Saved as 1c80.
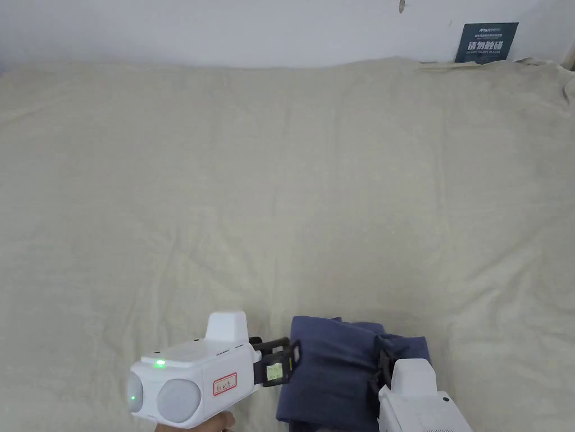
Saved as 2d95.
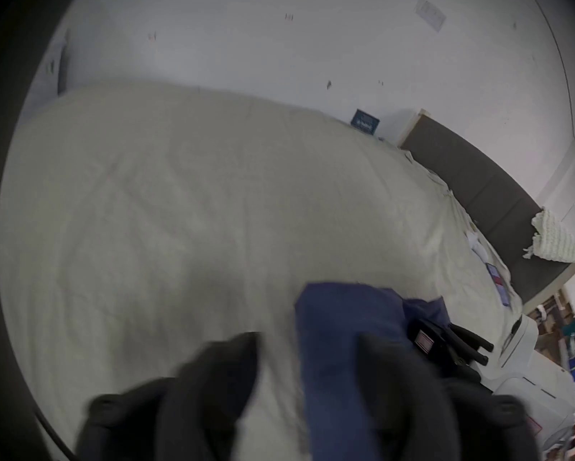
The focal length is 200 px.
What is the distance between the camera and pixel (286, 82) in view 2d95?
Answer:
about 883 mm
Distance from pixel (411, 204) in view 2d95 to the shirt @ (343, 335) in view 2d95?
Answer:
about 456 mm
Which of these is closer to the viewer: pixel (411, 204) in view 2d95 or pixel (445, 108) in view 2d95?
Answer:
pixel (411, 204) in view 2d95
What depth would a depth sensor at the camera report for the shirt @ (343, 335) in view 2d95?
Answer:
about 166 mm
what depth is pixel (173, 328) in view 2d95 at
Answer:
about 134 mm
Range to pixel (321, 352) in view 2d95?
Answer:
about 154 mm
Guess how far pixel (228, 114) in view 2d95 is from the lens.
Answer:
about 486 mm
